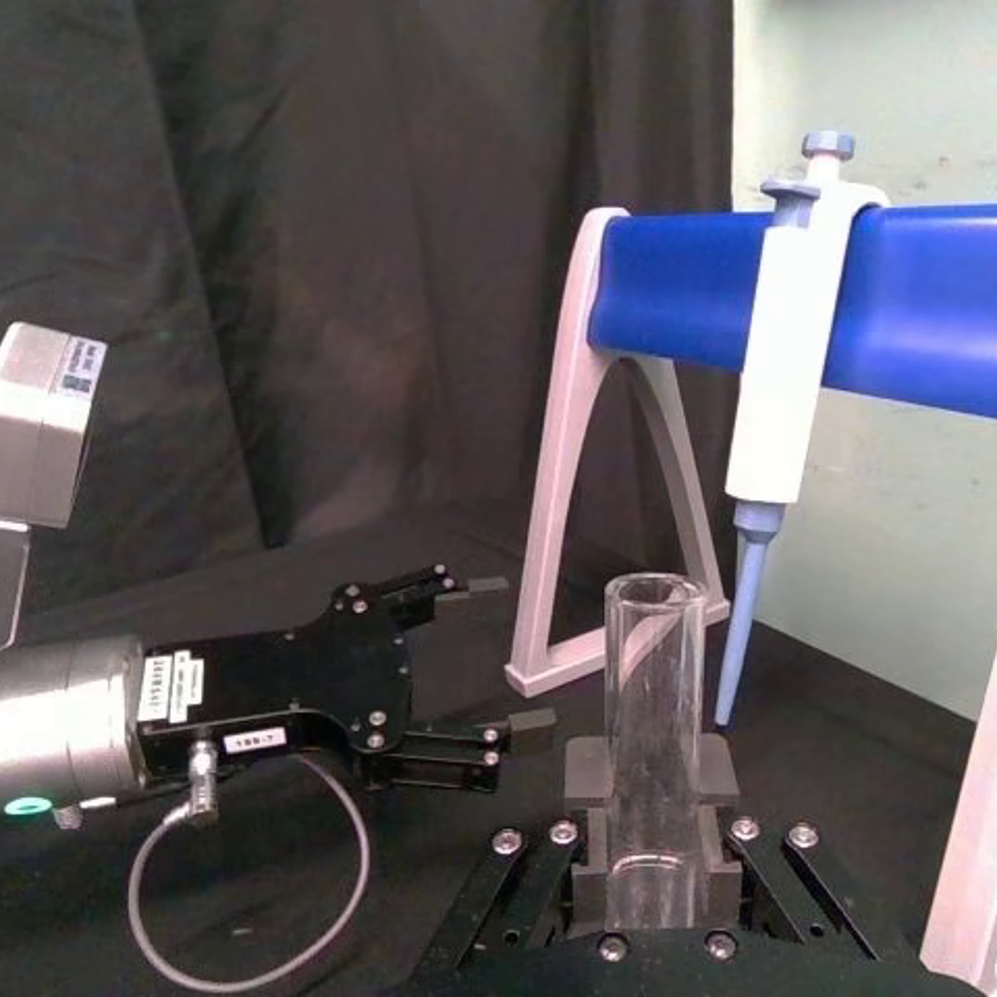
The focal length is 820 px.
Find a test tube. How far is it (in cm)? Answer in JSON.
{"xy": [653, 611], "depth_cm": 13.5}
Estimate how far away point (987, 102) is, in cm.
62.8
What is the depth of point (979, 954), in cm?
27.1
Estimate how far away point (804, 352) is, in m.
0.303
